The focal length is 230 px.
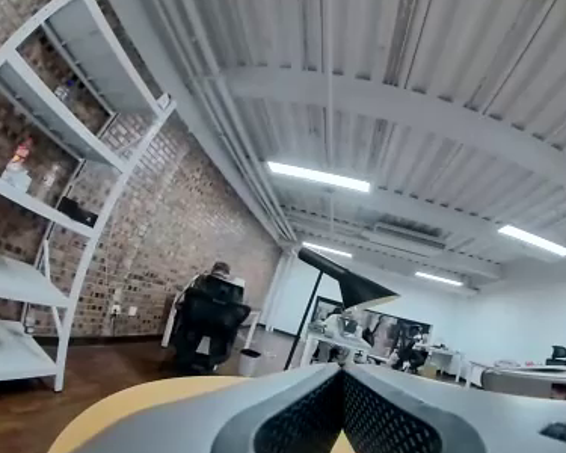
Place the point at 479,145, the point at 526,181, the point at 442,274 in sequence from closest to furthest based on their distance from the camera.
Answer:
the point at 479,145
the point at 526,181
the point at 442,274

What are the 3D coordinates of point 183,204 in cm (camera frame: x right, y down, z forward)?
(-118.9, -26.6, 277.6)

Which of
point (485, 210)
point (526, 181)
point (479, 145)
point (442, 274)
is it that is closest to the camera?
point (479, 145)

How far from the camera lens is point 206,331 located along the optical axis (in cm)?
174.3

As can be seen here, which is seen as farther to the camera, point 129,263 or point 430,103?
point 129,263

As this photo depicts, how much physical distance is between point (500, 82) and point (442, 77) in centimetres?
46.4

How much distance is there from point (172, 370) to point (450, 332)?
6191 mm

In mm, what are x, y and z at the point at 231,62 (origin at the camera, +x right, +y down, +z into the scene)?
(-597, -1675, 2191)

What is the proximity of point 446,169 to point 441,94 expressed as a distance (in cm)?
105.5

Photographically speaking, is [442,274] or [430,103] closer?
[430,103]

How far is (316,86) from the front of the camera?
188.4 cm

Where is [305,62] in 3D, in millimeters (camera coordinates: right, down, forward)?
(136, -1498, 1898)

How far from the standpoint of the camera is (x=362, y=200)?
326.2cm

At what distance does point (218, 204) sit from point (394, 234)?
9.838 ft

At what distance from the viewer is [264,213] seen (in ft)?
16.059

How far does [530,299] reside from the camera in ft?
8.358

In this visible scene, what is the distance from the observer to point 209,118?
2.729 metres

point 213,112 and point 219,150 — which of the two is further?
point 219,150

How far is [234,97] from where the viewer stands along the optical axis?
2.638 m

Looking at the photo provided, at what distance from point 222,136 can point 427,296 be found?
5561 mm

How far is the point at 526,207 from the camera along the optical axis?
1.979 meters

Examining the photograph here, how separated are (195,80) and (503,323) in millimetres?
6374

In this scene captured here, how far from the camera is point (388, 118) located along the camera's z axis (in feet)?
5.506
